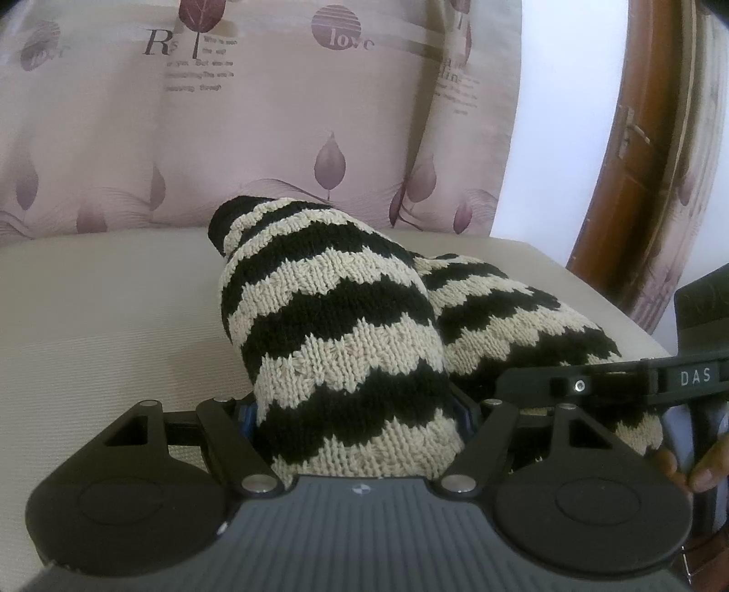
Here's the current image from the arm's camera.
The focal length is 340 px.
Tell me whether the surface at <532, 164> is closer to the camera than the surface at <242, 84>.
no
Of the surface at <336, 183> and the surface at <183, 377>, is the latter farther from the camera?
no
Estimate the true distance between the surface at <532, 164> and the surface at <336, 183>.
about 0.465 m
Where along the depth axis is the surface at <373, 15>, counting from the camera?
about 0.358 m
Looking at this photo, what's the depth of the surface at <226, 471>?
about 0.063 m
